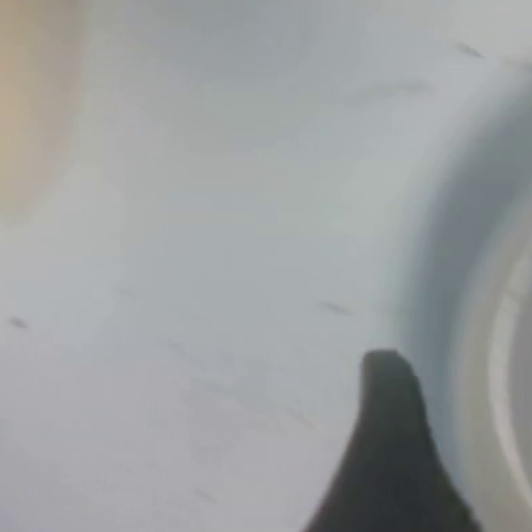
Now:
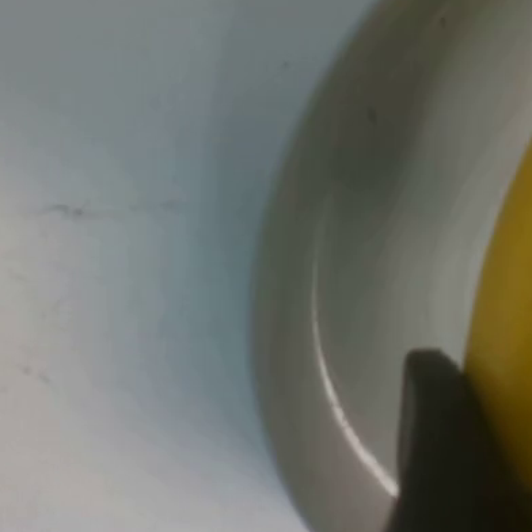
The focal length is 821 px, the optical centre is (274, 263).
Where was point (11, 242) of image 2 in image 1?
[309, 325]
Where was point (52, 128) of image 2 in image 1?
[347, 254]
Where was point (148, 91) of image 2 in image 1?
[412, 236]
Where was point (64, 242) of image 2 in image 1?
[343, 328]
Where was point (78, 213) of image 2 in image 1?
[355, 310]
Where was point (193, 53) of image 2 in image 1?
[444, 214]
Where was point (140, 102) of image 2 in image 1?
[406, 242]
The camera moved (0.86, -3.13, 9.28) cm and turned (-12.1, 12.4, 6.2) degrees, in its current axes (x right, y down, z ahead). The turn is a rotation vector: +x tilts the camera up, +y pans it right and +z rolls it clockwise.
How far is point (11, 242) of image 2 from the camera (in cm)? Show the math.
In image 1: (309, 325)
Lens distortion: small
With the camera's turn undone = (309, 325) rotated by (12.1, -12.4, -6.2) degrees = (126, 156)
Shift in x = 126 − 11 = 115 px
Pixels from centre = 126 − 274 = -148 px
Depth = (focal length × move right − pixels from centre × move ahead) / shift = (821 × 0.86 − (-148) × 9.28) / 115 = (706.06 − (-1373.44)) / 115 = 2079.5 / 115 = 18.1 cm
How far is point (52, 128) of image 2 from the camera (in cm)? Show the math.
In image 1: (347, 254)
Lens distortion: small
With the camera's turn undone = (347, 254) rotated by (12.1, -12.4, -6.2) degrees = (157, 78)
Shift in x = 157 − 52 = 105 px
Pixels from centre = 157 − 274 = -117 px
Depth = (focal length × move right − pixels from centre × move ahead) / shift = (821 × 0.86 − (-117) × 9.28) / 105 = (706.06 − (-1085.76)) / 105 = 1791.82 / 105 = 17.1 cm
